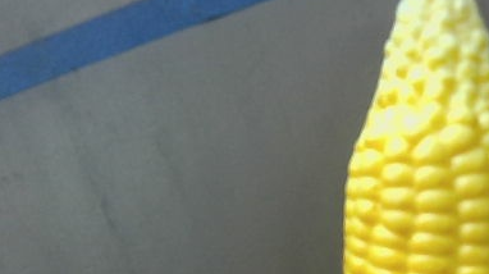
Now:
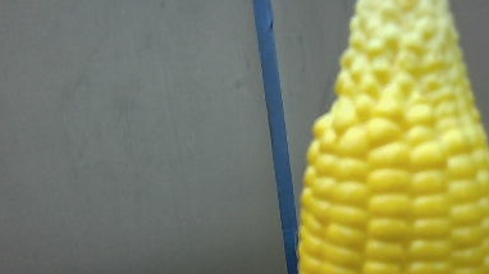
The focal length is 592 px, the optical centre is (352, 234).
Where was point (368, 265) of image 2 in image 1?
moved
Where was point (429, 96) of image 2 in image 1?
moved
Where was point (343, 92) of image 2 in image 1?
moved
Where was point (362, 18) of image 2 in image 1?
moved
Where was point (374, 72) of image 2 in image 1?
moved
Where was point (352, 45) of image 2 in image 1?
moved
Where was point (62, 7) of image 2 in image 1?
out of view
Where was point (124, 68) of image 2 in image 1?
out of view
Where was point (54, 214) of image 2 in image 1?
out of view
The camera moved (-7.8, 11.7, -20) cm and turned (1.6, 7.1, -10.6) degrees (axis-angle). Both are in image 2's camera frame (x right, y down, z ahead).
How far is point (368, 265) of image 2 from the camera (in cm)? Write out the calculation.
Same point in image 1: it moved, so can't triangulate
Depth by eye ≈ 10.2 cm
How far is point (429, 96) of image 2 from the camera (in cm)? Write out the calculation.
Same point in image 1: it moved, so can't triangulate
Depth by eye ≈ 10.1 cm
